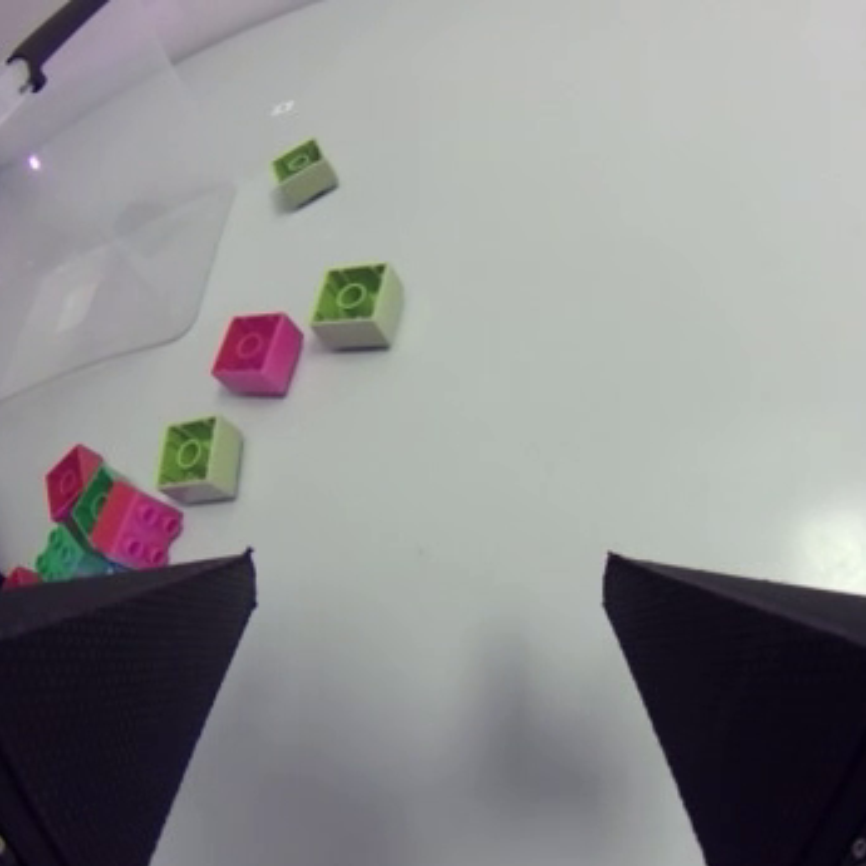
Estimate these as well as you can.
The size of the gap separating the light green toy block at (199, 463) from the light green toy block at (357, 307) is 2.1 inches.
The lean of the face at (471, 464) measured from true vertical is 90 degrees.
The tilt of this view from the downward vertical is 31 degrees.
